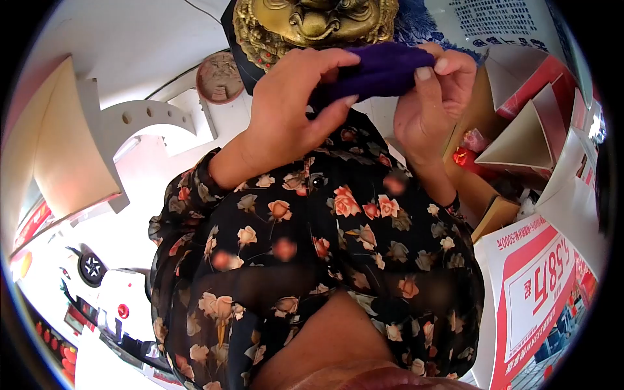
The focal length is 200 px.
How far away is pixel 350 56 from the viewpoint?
12.2cm

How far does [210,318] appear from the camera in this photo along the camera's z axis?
0.139 metres

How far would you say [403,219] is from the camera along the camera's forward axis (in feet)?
0.594

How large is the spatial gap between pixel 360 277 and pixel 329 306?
41mm

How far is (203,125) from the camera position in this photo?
4.022 feet

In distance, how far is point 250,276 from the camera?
0.158 metres

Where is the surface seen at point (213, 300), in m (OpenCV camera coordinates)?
(-0.086, 0.104, 0.151)

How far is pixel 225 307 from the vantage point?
0.146 metres

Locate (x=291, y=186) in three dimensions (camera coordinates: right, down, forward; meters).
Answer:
(-0.014, -0.003, 0.210)

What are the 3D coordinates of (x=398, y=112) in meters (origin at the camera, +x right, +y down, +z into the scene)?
(0.104, -0.086, 0.196)

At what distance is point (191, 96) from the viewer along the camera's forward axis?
110.0cm

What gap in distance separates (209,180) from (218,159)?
27mm

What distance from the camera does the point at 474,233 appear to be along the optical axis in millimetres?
456

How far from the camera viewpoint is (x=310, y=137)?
0.172 meters

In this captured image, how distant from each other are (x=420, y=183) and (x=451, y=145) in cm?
66.6
